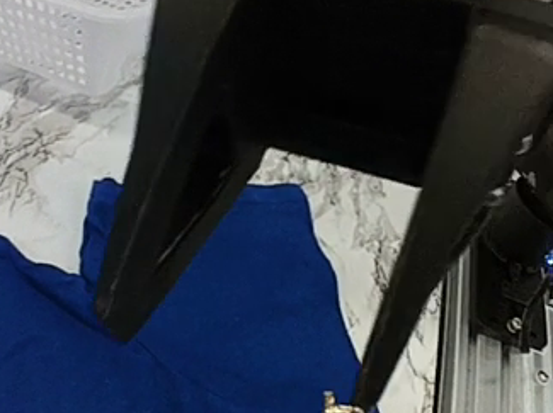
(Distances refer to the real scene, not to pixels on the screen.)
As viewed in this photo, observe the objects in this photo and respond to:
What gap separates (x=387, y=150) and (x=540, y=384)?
0.322 m

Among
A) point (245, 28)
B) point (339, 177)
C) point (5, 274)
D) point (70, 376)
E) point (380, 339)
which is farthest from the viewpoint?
point (339, 177)

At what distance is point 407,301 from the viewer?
96mm

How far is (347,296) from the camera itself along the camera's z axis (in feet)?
1.286

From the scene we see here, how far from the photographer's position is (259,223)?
40.7 centimetres

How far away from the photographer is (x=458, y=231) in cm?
9.8

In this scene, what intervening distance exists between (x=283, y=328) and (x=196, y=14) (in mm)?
267

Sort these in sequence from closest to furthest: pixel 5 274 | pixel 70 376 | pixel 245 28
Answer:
pixel 245 28 → pixel 70 376 → pixel 5 274

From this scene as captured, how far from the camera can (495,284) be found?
428 mm

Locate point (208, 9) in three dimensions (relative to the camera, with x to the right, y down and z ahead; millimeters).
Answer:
(-14, -41, 114)

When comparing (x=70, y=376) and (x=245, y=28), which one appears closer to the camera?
(x=245, y=28)

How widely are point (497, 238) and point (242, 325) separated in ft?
0.743

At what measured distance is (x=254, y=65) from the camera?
0.132 metres

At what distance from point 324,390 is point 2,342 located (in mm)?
191

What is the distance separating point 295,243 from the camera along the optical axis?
404mm

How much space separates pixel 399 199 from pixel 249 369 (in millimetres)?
216

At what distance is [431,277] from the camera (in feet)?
0.318

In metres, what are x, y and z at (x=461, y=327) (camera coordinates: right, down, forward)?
(0.138, 0.090, 0.406)

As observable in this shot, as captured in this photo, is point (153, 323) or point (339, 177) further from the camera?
point (339, 177)

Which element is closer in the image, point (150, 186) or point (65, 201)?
point (150, 186)

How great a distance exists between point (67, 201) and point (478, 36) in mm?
333

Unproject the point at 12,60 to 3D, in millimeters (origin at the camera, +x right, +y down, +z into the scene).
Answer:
(-225, -124, 444)

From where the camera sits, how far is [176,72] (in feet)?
0.365
